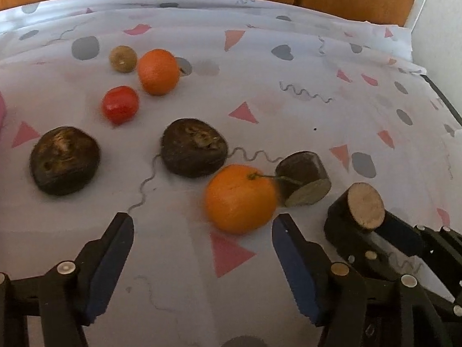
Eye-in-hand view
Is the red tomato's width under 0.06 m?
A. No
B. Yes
B
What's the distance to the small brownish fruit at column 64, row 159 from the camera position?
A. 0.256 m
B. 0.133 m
B
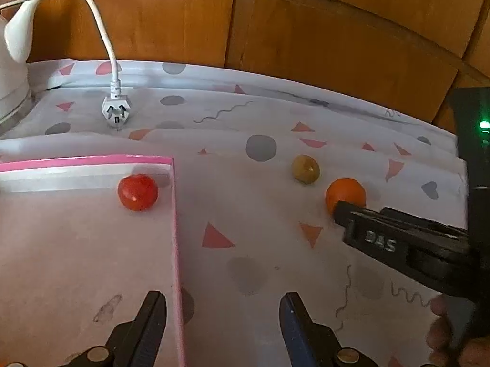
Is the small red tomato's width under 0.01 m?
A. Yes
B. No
B
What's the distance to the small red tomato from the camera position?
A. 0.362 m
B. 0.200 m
B
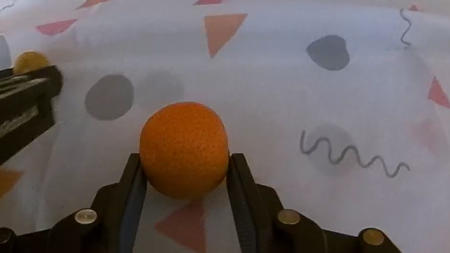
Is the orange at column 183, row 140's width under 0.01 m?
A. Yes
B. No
B
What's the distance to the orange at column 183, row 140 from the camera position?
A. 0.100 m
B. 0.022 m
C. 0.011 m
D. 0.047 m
A
